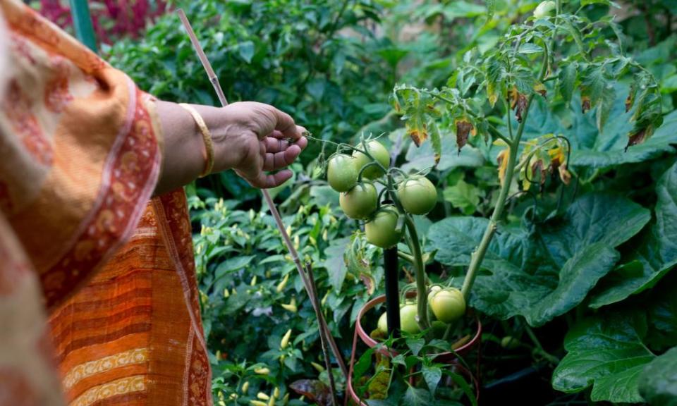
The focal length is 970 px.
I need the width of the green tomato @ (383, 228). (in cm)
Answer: 5.1 centimetres
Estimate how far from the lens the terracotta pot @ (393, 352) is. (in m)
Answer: 1.245 metres
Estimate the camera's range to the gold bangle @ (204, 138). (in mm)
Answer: 1072 millimetres
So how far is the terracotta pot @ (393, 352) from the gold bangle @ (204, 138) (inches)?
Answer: 15.1 inches
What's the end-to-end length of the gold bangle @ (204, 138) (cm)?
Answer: 7.6 centimetres
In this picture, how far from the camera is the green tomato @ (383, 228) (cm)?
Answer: 116.7 centimetres
